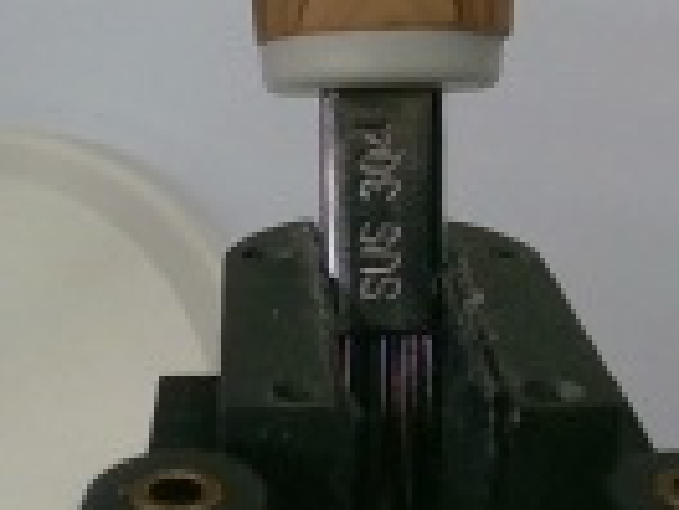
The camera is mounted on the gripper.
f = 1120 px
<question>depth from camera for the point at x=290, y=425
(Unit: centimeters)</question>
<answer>7.6 cm</answer>
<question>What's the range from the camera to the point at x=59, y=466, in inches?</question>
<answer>9.2 in</answer>
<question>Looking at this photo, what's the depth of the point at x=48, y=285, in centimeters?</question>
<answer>25.6 cm</answer>
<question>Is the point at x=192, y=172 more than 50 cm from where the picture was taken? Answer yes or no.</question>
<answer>no</answer>
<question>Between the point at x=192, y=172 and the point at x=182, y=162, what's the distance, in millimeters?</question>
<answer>5 mm</answer>
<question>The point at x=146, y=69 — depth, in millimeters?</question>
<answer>297 mm</answer>
